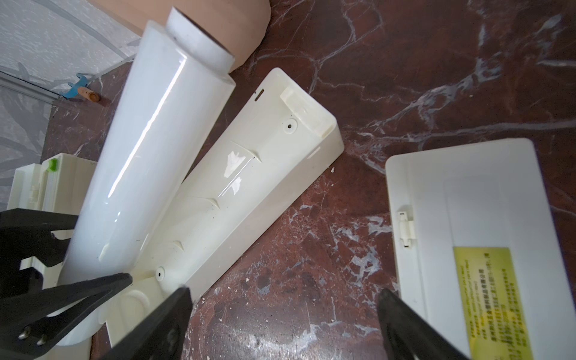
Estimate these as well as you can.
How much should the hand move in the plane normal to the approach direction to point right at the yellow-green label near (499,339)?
It's 14 cm right and 5 cm down.
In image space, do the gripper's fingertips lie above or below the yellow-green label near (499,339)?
The gripper's fingertips appear above the yellow-green label near (499,339) in the photo.
